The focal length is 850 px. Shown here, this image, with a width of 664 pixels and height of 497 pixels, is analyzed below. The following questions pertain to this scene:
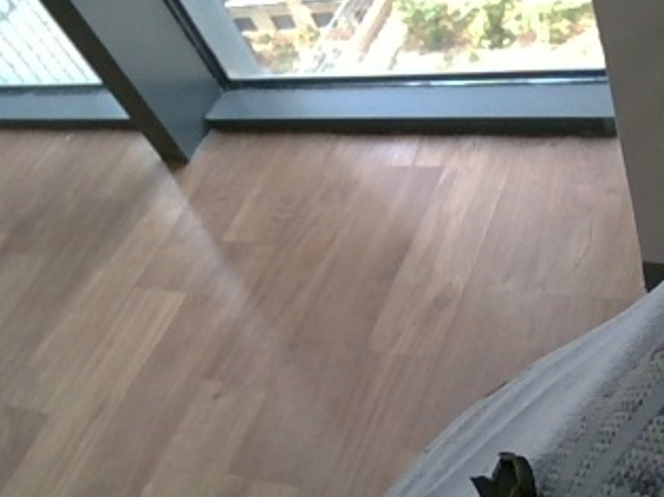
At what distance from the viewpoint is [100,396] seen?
1.191 m

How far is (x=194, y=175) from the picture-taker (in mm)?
1504

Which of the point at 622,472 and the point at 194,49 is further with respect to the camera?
the point at 194,49

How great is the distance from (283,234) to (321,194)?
0.090 metres

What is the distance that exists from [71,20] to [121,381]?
0.602m

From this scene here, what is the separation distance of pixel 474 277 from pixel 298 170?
1.410 ft

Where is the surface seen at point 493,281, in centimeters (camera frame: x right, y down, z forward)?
(20.2, 4.1, 104.9)

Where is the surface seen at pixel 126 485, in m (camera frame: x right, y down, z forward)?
(-0.246, 0.287, 1.057)

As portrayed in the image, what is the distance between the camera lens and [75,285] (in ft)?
4.601

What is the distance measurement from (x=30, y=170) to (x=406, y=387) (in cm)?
105.2

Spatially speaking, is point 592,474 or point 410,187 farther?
point 410,187

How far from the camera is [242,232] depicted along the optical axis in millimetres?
1335

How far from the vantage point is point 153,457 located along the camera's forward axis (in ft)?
3.518

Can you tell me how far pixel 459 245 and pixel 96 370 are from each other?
53.4cm

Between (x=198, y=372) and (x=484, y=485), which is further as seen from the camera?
(x=198, y=372)

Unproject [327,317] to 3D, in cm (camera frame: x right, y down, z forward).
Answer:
(-0.3, 9.1, 112.2)

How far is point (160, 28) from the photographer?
1553 mm

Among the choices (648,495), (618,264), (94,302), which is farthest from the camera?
(94,302)

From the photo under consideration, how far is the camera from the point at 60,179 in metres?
1.668

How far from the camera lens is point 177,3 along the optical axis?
1.555 meters

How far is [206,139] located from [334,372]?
2.212 feet

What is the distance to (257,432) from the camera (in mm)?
1031

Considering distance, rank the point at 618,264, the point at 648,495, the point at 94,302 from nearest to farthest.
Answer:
the point at 648,495, the point at 618,264, the point at 94,302
